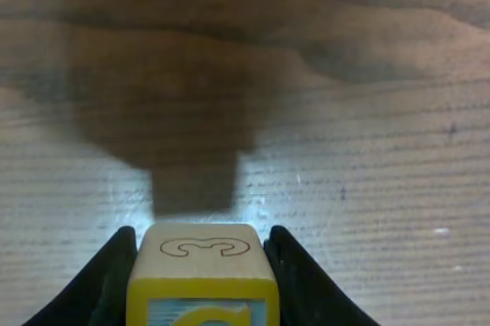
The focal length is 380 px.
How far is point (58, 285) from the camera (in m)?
0.126
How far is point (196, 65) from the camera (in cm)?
10.8
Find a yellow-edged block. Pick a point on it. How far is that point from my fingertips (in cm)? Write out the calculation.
Where the fingertips would meet: pixel (192, 249), depth ≈ 9.5 cm
Yellow-edged block: pixel (202, 277), depth ≈ 7.0 cm
Forward = object depth - fingertip depth = 7.0 - 9.5 = -2.5 cm
Right of the fingertips ≈ 0.2 cm
Down from the fingertips ≈ -0.4 cm
Total distance = sqrt(forward^2 + right^2 + down^2) = sqrt((-2.5)^2 + 0.2^2 + (-0.4)^2) = 2.5 cm
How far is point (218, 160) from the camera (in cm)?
11.6
